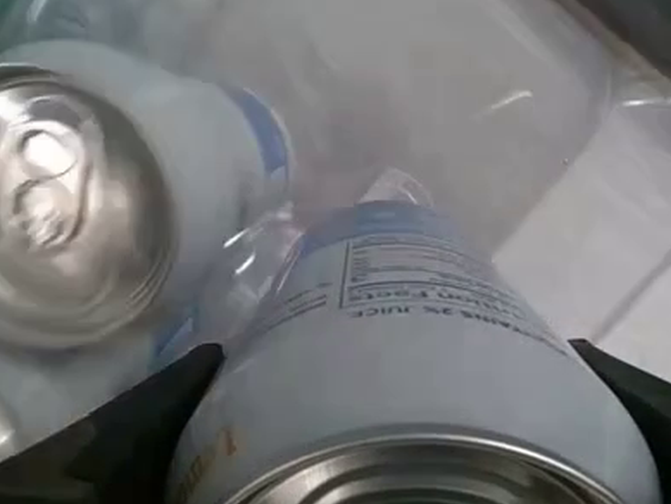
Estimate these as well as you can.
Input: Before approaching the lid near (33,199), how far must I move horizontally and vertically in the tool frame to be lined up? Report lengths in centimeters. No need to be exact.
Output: left: 8 centimeters, then up: 3 centimeters
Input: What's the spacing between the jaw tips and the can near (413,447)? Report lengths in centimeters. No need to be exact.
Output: roughly 5 centimeters
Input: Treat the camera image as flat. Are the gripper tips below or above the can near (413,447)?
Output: above
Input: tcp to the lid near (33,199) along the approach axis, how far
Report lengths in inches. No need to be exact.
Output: roughly 1 inch
